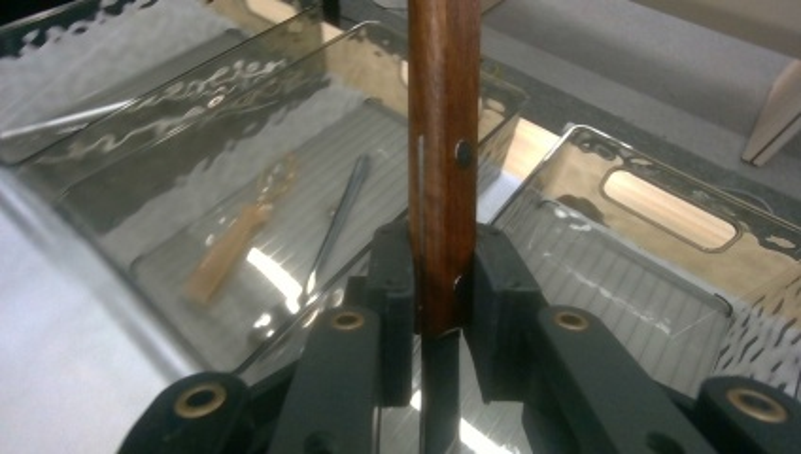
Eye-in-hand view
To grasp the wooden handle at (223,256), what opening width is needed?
I'd put it at 20 mm.
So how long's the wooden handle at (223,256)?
It's 80 mm long.
